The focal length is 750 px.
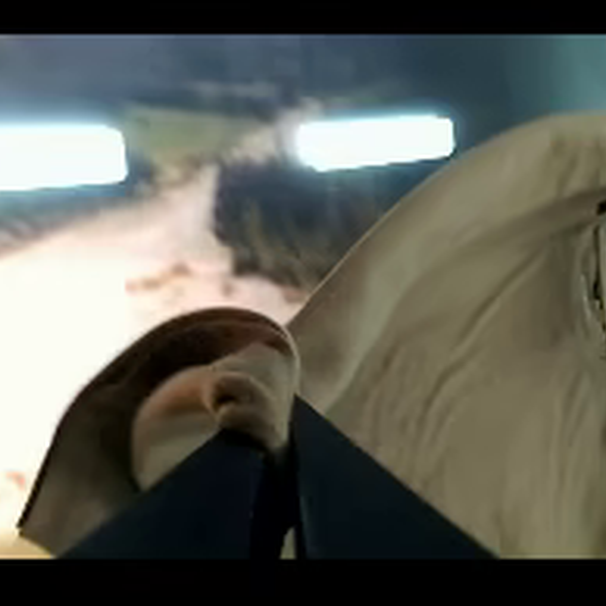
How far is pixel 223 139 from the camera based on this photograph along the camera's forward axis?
1.227 ft

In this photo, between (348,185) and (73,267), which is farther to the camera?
(348,185)

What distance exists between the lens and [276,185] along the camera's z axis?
1.308 ft

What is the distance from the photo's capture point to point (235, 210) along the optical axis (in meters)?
0.378

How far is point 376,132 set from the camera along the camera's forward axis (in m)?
0.460

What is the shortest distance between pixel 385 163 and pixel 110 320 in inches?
8.46

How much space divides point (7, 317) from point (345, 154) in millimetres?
221

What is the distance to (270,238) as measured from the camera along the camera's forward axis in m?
0.394

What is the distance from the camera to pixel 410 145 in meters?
0.484

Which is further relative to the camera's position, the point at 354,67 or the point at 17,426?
the point at 354,67

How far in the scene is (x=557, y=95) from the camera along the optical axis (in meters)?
0.633

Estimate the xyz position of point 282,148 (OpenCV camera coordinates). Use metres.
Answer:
(-0.011, -0.083, 0.402)

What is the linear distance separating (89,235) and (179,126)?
0.240 feet

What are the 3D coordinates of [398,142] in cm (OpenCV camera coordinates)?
(6.0, -10.1, 47.4)

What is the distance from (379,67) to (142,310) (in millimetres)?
229

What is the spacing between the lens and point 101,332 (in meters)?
0.322

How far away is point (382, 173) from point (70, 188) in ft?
0.689

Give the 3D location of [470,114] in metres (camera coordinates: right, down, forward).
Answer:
(0.118, -0.133, 0.535)

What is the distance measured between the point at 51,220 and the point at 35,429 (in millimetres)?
86

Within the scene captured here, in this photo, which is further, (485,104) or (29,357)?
(485,104)

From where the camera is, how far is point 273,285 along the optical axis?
39.3 cm
